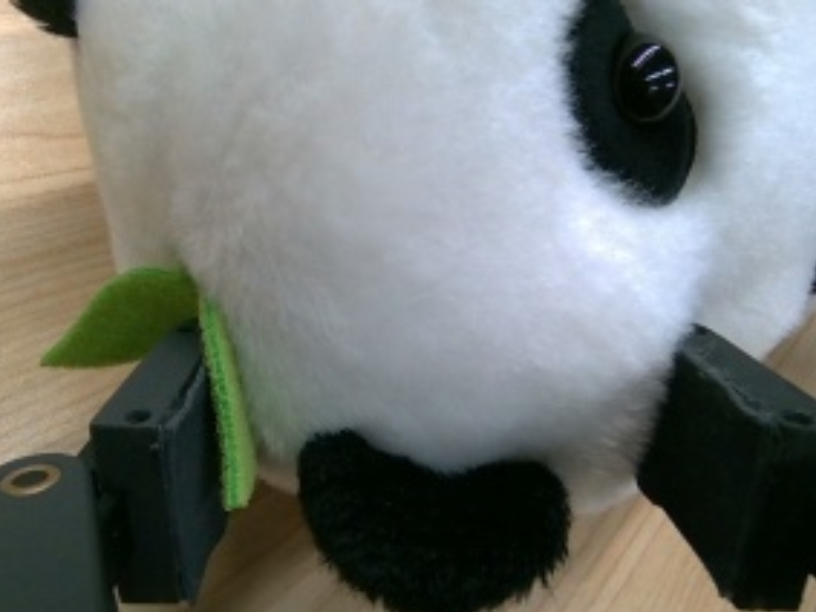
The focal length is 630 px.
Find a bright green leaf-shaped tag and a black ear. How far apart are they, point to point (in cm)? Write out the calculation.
Bright green leaf-shaped tag: pixel (234, 437), depth ≈ 7.9 cm
Black ear: pixel (439, 541), depth ≈ 8.0 cm
Gap across the image ≈ 2.9 cm
Depth gap = 8.0 - 7.9 = 0.1 cm
Straight-line distance = √(gap across the image² + depth gap²) = √(2.9² + 0.1²) = 2.9 cm
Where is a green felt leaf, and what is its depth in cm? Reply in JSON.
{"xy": [145, 301], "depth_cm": 9.2}
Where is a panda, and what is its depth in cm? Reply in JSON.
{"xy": [474, 191], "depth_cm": 7.7}
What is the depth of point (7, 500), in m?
0.063
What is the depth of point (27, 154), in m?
0.147
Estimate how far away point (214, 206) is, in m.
0.087
